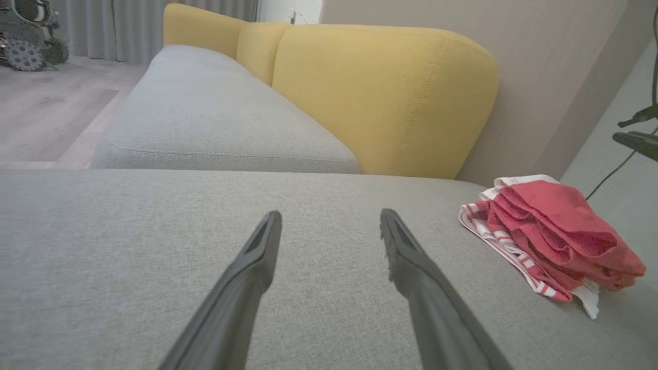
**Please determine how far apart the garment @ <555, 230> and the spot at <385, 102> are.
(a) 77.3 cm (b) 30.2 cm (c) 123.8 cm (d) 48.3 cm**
(d) 48.3 cm

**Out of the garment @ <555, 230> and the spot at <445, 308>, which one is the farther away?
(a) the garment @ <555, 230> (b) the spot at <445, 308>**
(a) the garment @ <555, 230>

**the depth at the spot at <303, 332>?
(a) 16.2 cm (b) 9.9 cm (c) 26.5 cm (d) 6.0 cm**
(a) 16.2 cm

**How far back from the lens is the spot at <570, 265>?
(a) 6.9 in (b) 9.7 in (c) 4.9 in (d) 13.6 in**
(b) 9.7 in

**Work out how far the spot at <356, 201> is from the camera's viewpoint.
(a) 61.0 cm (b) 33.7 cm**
(b) 33.7 cm

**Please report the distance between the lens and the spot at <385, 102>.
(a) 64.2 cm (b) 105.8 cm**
(a) 64.2 cm

